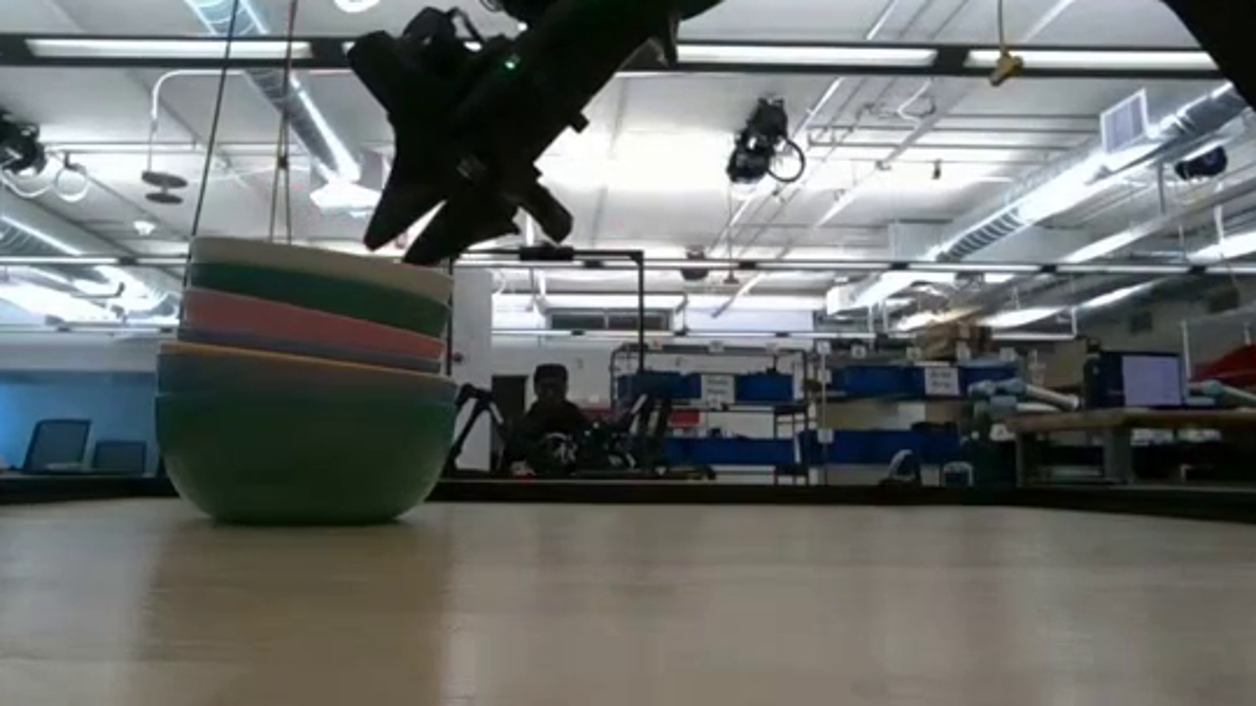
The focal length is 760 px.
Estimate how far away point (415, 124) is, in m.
0.388
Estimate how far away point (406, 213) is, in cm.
44.5
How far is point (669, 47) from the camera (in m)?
0.431
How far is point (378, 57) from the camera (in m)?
0.389
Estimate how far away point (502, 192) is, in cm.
48.8
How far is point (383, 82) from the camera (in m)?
0.382
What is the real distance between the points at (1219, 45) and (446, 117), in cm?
41.4
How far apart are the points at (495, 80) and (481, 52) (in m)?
0.029
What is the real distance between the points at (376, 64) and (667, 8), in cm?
16.4
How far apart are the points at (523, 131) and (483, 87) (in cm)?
3.4
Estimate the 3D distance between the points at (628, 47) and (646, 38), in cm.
1.7
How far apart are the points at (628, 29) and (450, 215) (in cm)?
15.5
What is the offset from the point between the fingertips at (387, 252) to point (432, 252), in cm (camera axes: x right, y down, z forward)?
2.8, -0.1, 0.4
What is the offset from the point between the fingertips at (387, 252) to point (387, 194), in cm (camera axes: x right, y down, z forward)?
0.6, -3.0, -2.7
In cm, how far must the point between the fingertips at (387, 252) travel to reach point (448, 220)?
4.4
